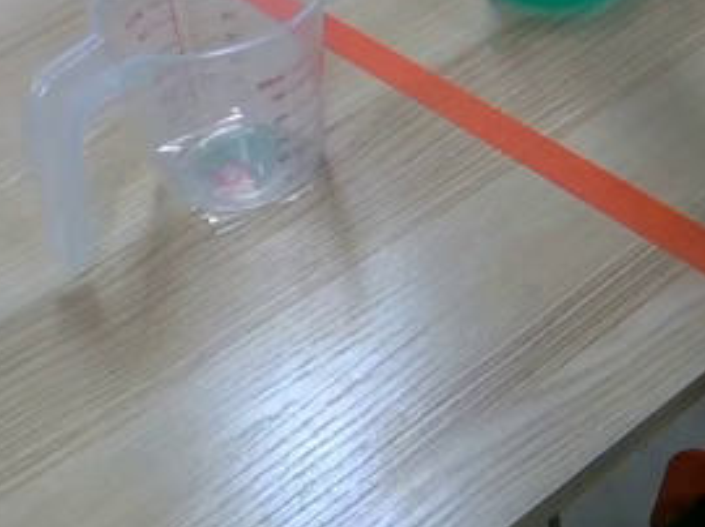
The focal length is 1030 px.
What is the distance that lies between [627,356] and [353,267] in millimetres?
109

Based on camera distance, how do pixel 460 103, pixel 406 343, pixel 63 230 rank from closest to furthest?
pixel 406 343 → pixel 63 230 → pixel 460 103

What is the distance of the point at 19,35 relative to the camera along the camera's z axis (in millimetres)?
558

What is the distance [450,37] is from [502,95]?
5.3 centimetres

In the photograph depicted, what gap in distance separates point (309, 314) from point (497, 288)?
71mm

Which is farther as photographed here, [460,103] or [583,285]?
[460,103]

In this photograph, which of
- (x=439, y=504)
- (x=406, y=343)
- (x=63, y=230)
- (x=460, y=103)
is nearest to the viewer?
(x=439, y=504)

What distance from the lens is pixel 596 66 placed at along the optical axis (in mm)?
489

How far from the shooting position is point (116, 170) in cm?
46.4

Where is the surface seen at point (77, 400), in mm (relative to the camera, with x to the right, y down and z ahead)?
(-101, 50, 369)

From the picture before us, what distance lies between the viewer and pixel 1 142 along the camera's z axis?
490 mm

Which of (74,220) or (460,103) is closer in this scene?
(74,220)

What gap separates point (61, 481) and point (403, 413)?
121mm

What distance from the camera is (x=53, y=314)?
403mm

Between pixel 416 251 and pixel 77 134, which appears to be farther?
pixel 416 251

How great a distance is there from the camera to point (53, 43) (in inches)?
21.59

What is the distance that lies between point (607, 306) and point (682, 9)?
0.652ft

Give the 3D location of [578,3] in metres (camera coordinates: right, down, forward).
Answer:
(0.106, -0.123, 0.519)

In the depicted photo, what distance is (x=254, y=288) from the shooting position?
0.404m

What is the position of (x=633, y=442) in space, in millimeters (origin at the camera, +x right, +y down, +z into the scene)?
(94, 60, 349)

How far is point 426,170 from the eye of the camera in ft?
1.463

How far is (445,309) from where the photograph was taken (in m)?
0.387

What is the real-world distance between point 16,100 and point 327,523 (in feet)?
0.976
